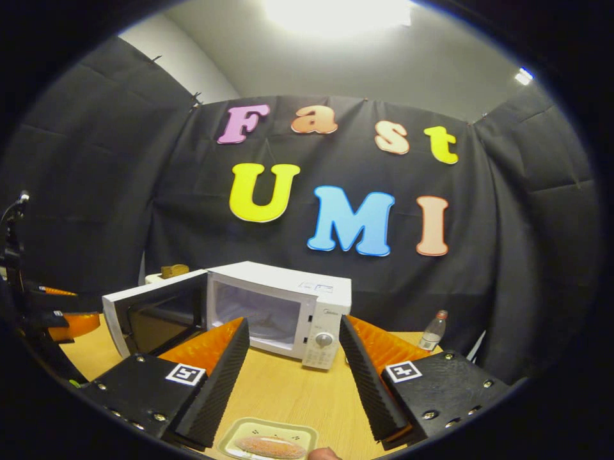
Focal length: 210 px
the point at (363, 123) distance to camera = 93cm
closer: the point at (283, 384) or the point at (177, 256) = the point at (283, 384)
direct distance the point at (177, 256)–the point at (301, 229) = 68cm
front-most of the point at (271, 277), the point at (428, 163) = the point at (271, 277)
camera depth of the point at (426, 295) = 76cm
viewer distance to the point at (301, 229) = 88cm
